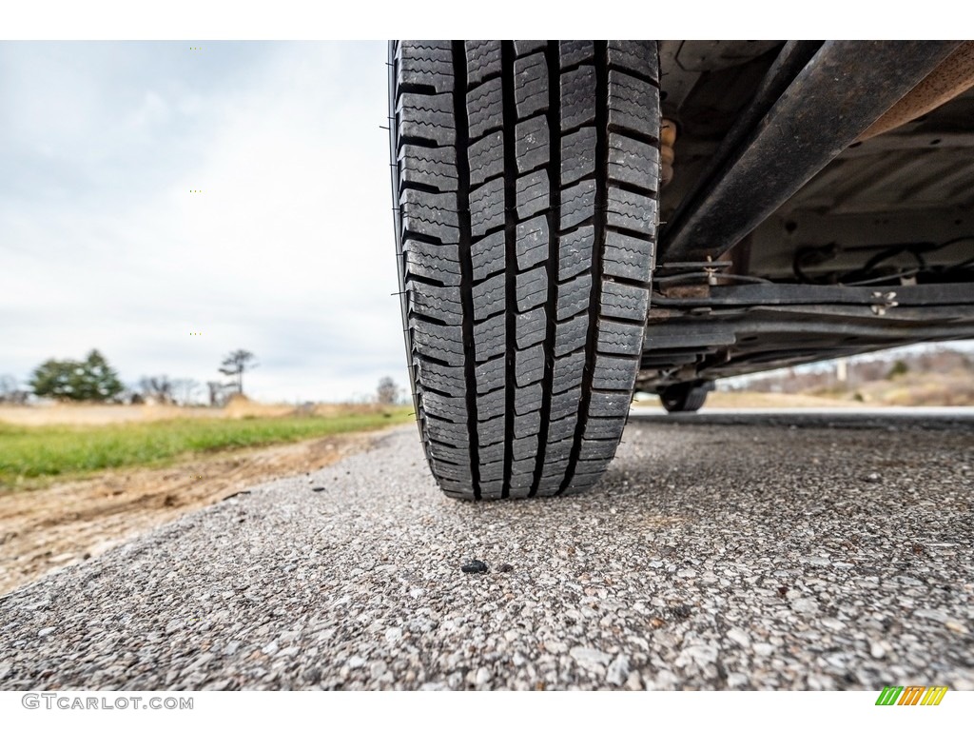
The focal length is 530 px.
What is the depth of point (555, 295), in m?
0.52
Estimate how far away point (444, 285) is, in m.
0.51
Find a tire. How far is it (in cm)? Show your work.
Location: (522, 251)
Endpoints: (518, 493), (526, 41)
Span in pixels = sqrt((526 - 518)^2 + (493 - 41)^2) = 452 px
True span ≈ 43.0 cm
Distance from the camera = focal length * true span / span in pixels = 530 * 43.0 / 452 = 50.4 cm
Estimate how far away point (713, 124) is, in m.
0.63
